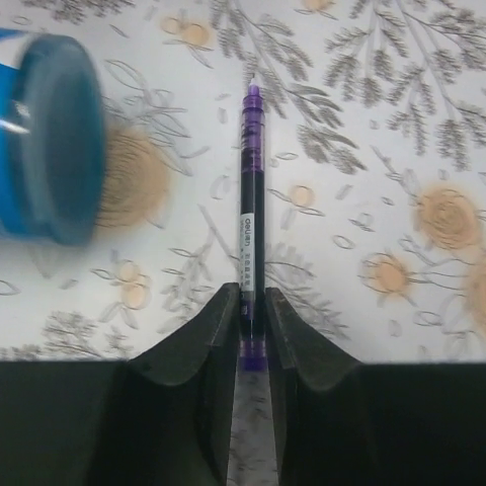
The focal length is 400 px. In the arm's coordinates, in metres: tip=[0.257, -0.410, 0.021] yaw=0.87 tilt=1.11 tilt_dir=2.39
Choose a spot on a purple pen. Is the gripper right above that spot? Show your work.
Purple pen: pixel (253, 127)
Going straight down, the gripper lands at: (251, 294)
Error right in the picture ≈ 0.000 m
Error up in the picture ≈ 0.068 m
Picture right, in the arm's axes = (cos(yaw), sin(yaw)) = (cos(0.87), sin(0.87)) = (0.645, 0.764)
Picture up, in the arm's axes = (-sin(yaw), cos(yaw)) = (-0.764, 0.645)
Move = error right * picture right + error up * picture up = 0.000 * (0.645, 0.764) + 0.068 * (-0.764, 0.645) = (-0.052, 0.044) m
Target = tip + move = (0.257, -0.410) + (-0.052, 0.044) = (0.205, -0.366) m
Distance to move = sqrt((-0.052)^2 + 0.044^2) = 0.068 m
Lined up (within 0.02 m)? 0.068 >= 0.02, so no
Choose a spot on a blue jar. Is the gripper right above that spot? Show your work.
Blue jar: pixel (23, 131)
Going straight down, the gripper lands at: (251, 294)
Error right in the picture ≈ -0.061 m
Error up in the picture ≈ 0.032 m
Picture right, in the arm's axes = (cos(yaw), sin(yaw)) = (cos(0.87), sin(0.87)) = (0.645, 0.764)
Picture up, in the arm's axes = (-sin(yaw), cos(yaw)) = (-0.764, 0.645)
Move = error right * picture right + error up * picture up = -0.061 * (0.645, 0.764) + 0.032 * (-0.764, 0.645) = (-0.064, -0.026) m
Target = tip + move = (0.257, -0.410) + (-0.064, -0.026) = (0.193, -0.436) m
Distance to move = sqrt((-0.064)^2 + (-0.026)^2) = 0.069 m
Lined up (within 0.02 m)? 0.069 >= 0.02, so no
